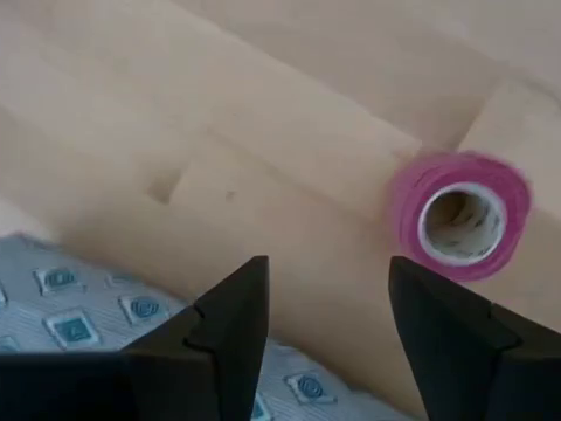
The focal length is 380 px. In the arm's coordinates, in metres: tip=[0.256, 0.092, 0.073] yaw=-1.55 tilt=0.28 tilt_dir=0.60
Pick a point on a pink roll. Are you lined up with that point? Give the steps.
Pink roll: pixel (452, 237)
Going straight down, the gripper lands at: (344, 229)
Gap right in the image: about 0.047 m
Gap up in the image: about -0.001 m
Image right, in the arm's axes = (cos(yaw), sin(yaw)) = (cos(-1.55), sin(-1.55)) = (0.021, -1.000)
Image up, in the arm's axes = (-sin(yaw), cos(yaw)) = (1.000, 0.021)
Move = gap right * image right + gap up * image up = 0.047 * (0.021, -1.000) + (-0.001) * (1.000, 0.021) = (0.000, -0.047) m
Goal = tip + move = (0.256, 0.092) + (0.000, -0.047) = (0.256, 0.045) m
Distance to move = sqrt(0.000^2 + (-0.047)^2) = 0.047 m
Lined up (within 0.02 m)? 0.047 >= 0.02, so no
